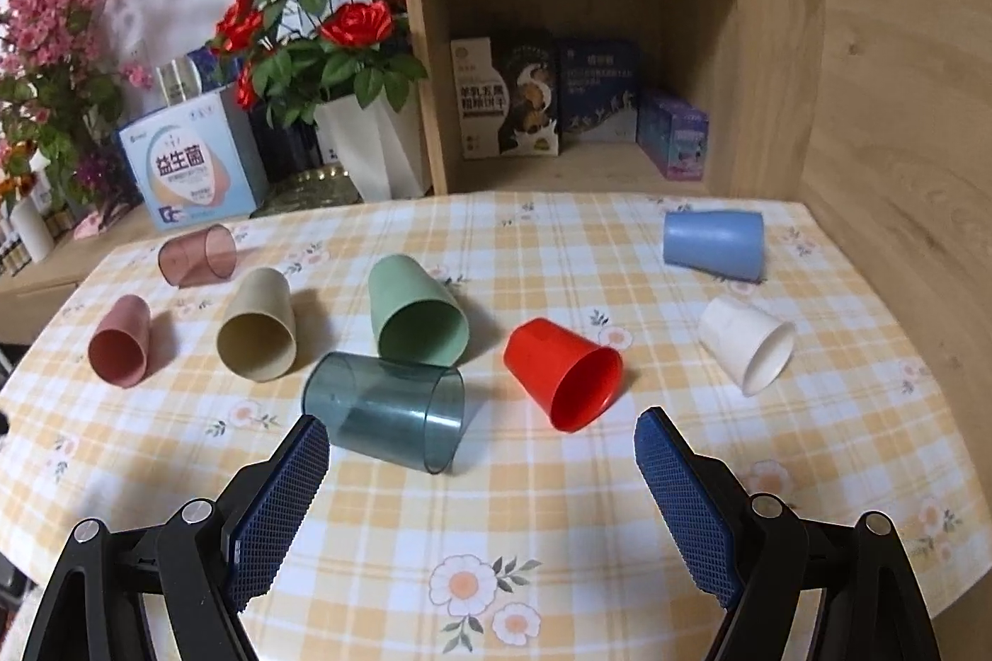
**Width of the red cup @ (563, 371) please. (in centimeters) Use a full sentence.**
The width of the red cup @ (563, 371) is 5.6 cm.

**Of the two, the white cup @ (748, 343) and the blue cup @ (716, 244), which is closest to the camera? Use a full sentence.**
In the comparison between the white cup @ (748, 343) and the blue cup @ (716, 244), the closer to the camera is the white cup.

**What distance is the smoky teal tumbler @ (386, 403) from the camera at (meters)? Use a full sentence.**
Looking through the camera, the smoky teal tumbler @ (386, 403) is about 0.248 m away.

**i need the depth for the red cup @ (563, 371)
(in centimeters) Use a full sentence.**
The red cup @ (563, 371) has a depth from the camera of 26.0 cm.

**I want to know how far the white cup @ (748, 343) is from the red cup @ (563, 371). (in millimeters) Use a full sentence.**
The vector from the white cup @ (748, 343) to the red cup @ (563, 371) has a length of 143 mm.

